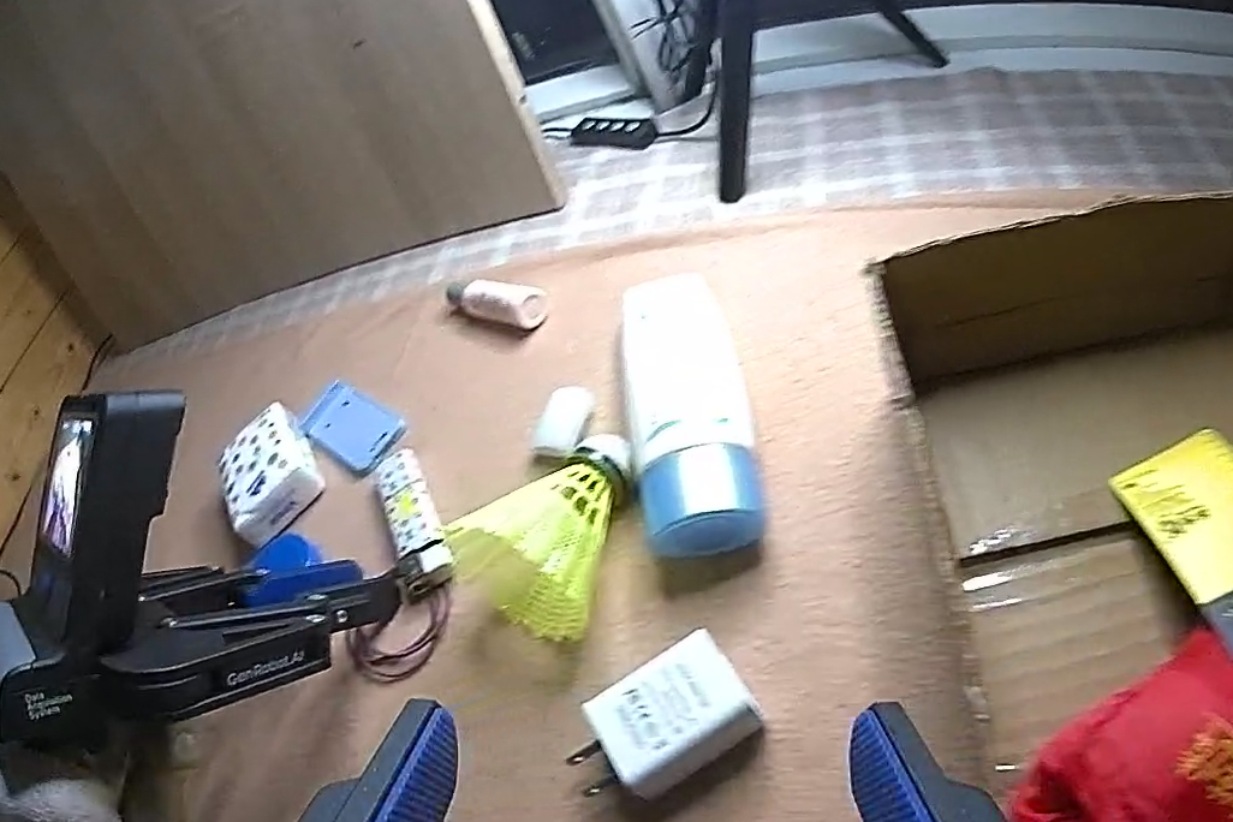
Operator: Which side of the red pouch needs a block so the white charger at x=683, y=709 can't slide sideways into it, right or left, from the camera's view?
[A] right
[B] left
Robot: B
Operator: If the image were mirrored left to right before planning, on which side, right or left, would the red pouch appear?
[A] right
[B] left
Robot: B
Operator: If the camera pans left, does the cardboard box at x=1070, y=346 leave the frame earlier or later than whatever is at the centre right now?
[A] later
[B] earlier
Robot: B
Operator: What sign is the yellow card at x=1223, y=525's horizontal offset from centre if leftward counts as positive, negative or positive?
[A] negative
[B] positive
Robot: A
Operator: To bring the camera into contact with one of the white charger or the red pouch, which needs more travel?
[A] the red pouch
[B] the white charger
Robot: B
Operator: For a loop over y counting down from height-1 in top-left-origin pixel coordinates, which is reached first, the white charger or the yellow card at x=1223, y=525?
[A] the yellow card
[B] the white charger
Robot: B
